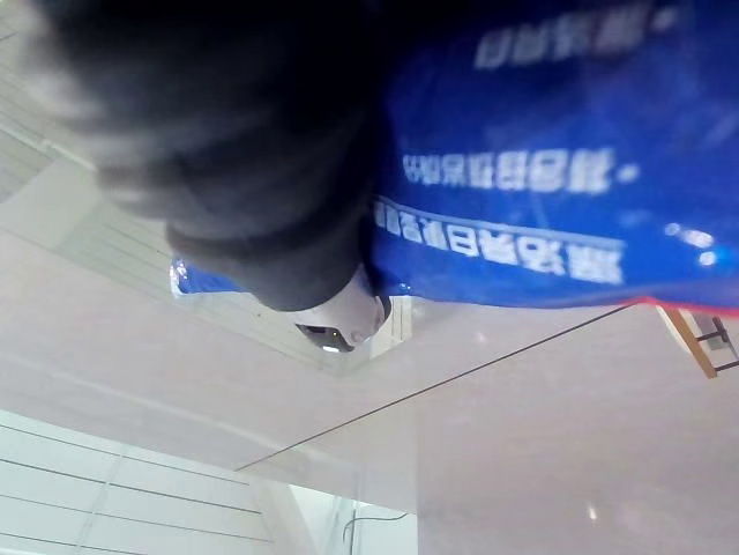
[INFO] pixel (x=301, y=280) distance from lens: 5.5 inches.
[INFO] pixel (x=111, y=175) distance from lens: 4.1 inches.
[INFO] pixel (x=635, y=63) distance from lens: 3.5 inches.
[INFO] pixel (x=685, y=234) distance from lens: 3.6 inches.
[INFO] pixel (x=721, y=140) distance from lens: 3.1 inches.
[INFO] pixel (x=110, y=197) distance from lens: 4.4 inches.
